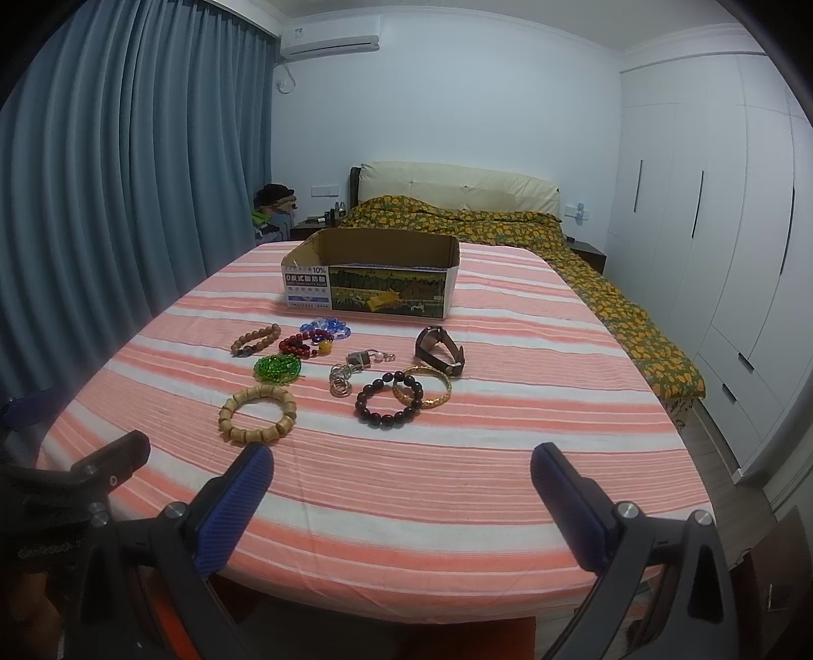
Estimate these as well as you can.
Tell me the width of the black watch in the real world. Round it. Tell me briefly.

0.07m wide.

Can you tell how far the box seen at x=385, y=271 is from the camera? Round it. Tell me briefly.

Roughly 0.46m.

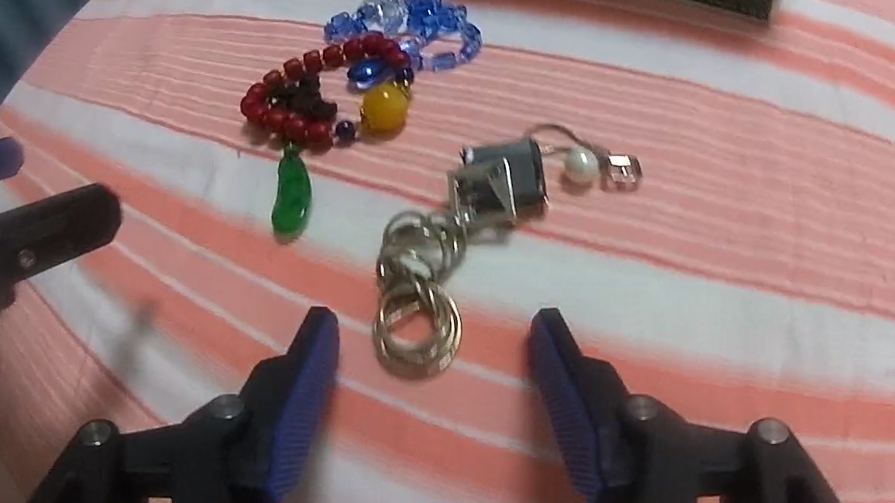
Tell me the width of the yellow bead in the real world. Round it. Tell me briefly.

0.02m wide.

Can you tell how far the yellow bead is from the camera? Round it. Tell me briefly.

Roughly 0.17m.

